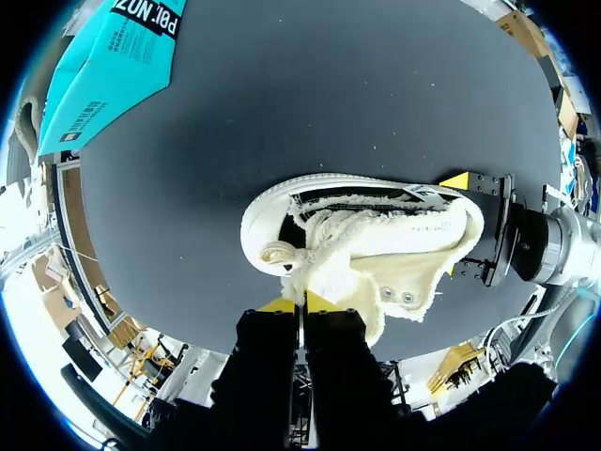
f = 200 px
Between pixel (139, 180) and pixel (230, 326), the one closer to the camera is pixel (139, 180).
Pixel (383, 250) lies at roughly 171mm from the camera.
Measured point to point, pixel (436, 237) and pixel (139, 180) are 399mm apart.
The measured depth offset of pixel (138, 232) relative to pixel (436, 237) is 79mm.
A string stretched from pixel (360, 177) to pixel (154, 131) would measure 277mm.
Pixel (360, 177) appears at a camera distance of 182mm.
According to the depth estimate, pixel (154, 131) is 200mm from the camera.
